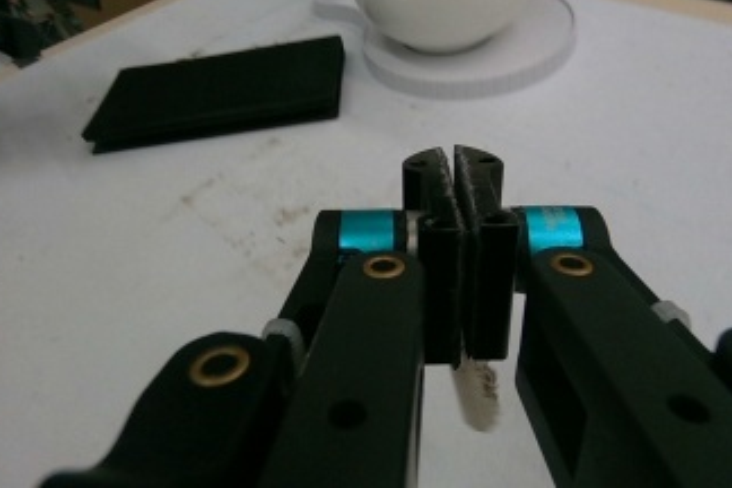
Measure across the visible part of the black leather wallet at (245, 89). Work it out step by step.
True span ≈ 18.7 cm
Opposite edges: (97, 112), (342, 75)
Span in the image = √((342 − 97)² + (112 − 75)²) = 248 px
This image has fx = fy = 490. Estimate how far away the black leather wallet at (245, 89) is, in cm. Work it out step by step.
Distance = focal length × true span ÷ span in the image = 490 × 18.7 ÷ 248 = 36.9 cm
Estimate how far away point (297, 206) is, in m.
0.291
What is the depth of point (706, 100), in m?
0.306
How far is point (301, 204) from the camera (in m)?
0.291
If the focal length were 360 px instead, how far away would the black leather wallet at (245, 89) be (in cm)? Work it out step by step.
Distance = focal length × true span ÷ span in the image = 360 × 18.7 ÷ 248 = 27.1 cm
